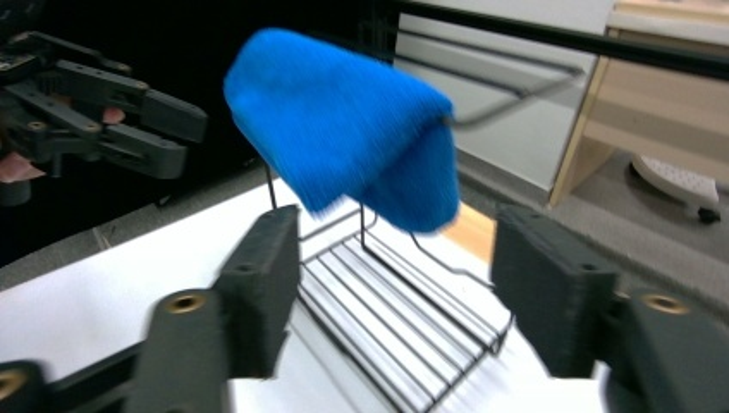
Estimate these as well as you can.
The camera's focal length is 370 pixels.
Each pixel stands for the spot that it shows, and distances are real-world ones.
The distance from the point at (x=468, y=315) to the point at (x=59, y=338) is 16 inches.
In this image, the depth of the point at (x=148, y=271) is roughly 17 inches.
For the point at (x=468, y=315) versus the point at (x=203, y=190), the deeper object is the point at (x=203, y=190).
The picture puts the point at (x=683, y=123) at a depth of 42 inches.
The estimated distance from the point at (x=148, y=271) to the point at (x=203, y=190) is 49 inches.
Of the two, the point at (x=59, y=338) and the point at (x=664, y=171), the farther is the point at (x=664, y=171).
